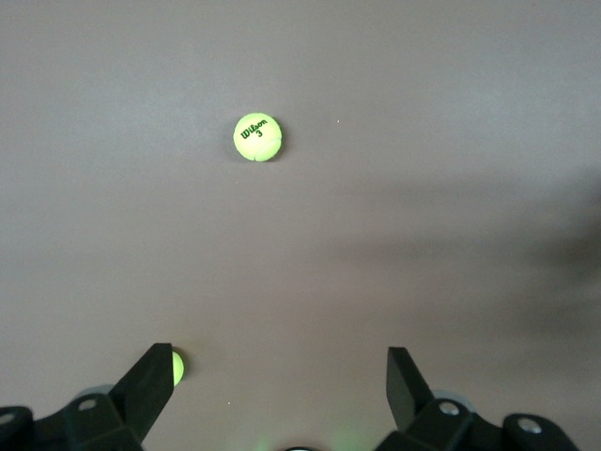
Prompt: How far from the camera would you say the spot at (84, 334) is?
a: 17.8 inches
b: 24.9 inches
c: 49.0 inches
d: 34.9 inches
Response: b

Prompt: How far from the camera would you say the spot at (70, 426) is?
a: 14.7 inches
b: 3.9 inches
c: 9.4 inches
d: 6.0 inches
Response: b

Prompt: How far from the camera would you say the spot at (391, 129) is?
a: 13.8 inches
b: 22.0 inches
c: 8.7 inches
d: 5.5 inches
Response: b

